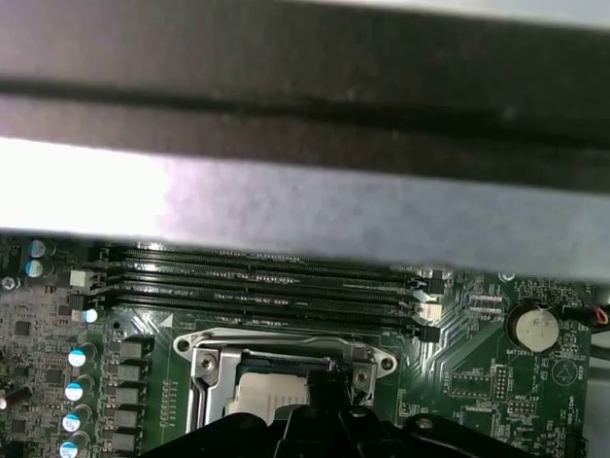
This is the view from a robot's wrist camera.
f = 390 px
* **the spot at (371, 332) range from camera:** 0.179 meters
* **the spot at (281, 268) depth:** 0.178 meters
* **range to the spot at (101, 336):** 0.178 meters
